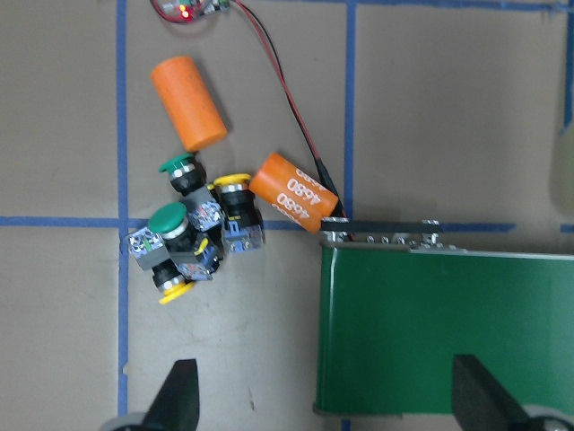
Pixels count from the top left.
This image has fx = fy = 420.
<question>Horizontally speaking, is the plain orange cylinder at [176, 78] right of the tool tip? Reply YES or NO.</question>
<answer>NO</answer>
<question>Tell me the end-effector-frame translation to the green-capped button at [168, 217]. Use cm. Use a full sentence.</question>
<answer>To land the fingertips on the green-capped button at [168, 217], translate the gripper 12.5 cm to the left, 3.2 cm up and 22.4 cm forward.</answer>
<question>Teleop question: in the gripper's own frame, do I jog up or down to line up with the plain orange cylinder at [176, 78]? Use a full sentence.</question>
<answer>For pointing at the plain orange cylinder at [176, 78], the required vertical shift in the tool frame is up.</answer>
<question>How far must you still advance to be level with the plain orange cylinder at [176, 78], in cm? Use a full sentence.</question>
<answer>The remaining forward travel before the fingers are even with the plain orange cylinder at [176, 78] is 25.1 cm.</answer>
